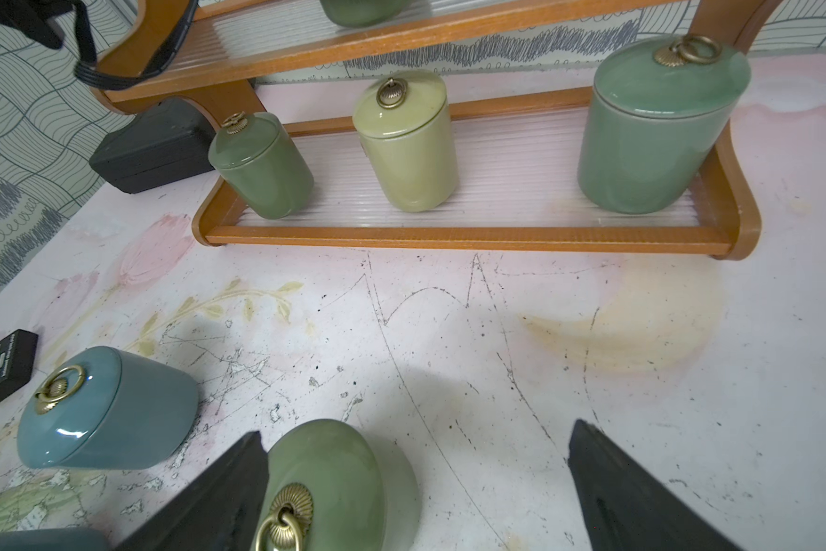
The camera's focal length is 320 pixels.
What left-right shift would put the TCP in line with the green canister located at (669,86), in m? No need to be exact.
I'd say 0.15 m to the right.
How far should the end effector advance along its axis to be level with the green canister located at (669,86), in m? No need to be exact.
That'd be 0.15 m.
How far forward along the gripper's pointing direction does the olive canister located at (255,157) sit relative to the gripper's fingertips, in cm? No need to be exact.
Estimated 23 cm.
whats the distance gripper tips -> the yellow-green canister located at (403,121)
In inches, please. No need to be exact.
8 in.
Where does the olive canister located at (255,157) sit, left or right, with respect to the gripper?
That's left.
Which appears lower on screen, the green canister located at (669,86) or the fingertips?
The fingertips are lower in the photo.
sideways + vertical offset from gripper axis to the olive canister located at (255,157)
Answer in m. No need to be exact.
You'd move 0.15 m to the left and 0.04 m up.
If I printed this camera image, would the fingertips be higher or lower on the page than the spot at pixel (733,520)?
The fingertips are higher in the camera image.
